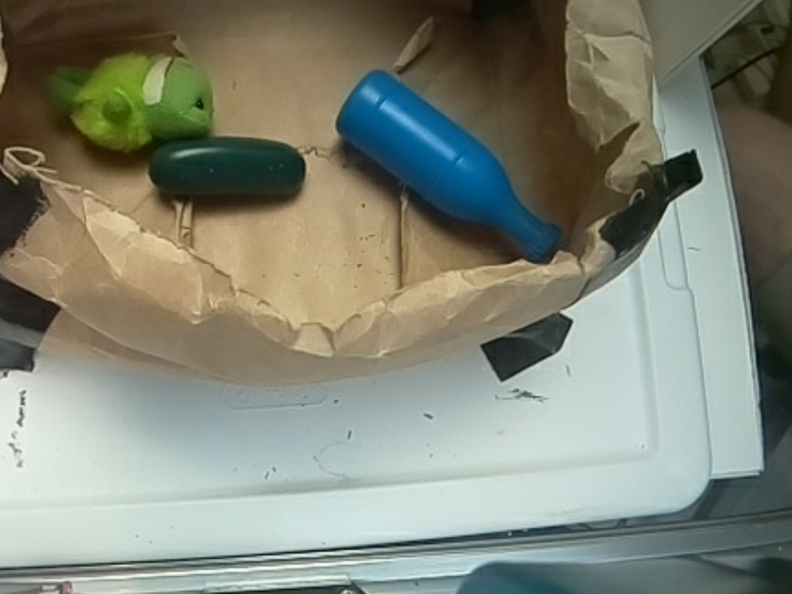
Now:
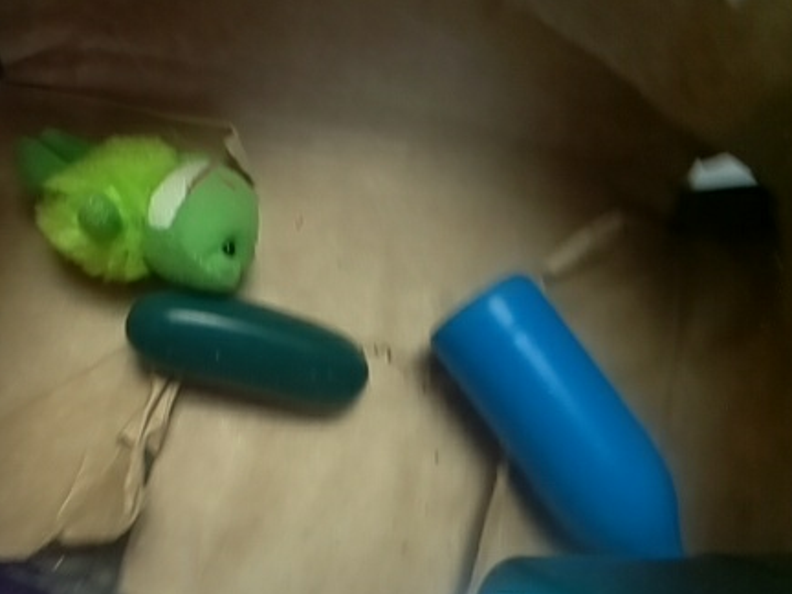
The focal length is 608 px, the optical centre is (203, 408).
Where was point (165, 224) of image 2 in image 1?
[157, 100]
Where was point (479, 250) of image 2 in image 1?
[354, 69]
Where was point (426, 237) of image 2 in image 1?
[317, 70]
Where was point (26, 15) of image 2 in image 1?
out of view
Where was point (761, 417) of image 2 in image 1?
[556, 115]
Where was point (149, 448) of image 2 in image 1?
[186, 247]
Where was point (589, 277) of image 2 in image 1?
[427, 64]
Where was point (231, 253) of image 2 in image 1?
[202, 107]
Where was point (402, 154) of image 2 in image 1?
[287, 21]
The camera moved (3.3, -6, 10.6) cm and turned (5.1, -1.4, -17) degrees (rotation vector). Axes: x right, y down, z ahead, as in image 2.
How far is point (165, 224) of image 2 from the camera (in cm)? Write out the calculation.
Match in image 1: (157, 100)
Lens distortion: small
Corrected for the turn = (157, 100) rotated by (-5.1, 1.4, 17) degrees = (254, 167)
Shift in x = 254 - 165 = 89 px
Pixels from centre = 254 - 203 = 51 px
Depth = (focal length × move right - pixels from centre × move ahead) / shift = (608 × 3.3 - 51 × 10.6) / 89 = (2006.4 - 540.6) / 89 = 1465.8 / 89 = 16.5 cm
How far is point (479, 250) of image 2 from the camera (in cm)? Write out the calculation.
Match in image 1: (354, 69)
Lens distortion: too large to triangulate
Depth ≈ 19.7 cm
